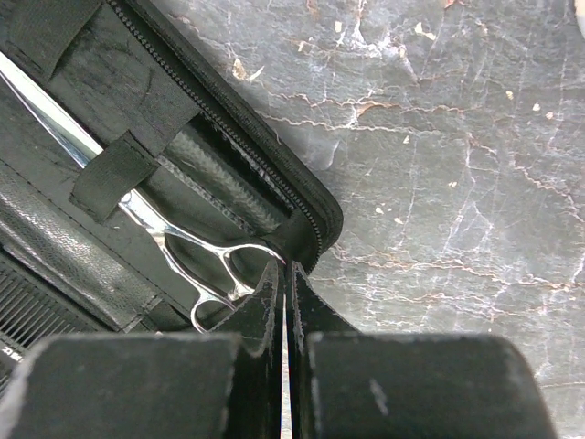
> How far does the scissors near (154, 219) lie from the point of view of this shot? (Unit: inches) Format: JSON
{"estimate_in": 5.9}
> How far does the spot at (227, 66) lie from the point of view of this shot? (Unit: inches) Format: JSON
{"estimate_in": 5.6}
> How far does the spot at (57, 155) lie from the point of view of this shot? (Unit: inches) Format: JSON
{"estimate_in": 5.7}
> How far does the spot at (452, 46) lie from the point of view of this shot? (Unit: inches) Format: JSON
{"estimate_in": 5.5}
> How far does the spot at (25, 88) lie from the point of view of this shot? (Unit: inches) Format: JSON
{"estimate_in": 5.3}
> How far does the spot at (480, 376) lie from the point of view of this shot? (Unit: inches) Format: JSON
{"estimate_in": 1.3}
